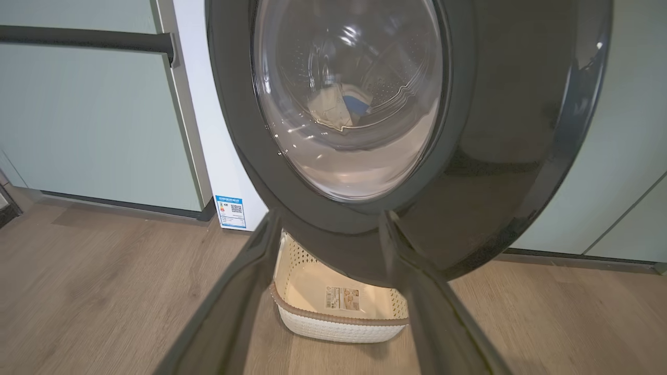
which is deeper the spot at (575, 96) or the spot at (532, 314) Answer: the spot at (532, 314)
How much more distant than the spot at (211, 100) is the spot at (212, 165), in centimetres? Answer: 9.0 cm
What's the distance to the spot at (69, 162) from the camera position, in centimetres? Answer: 58.7 cm
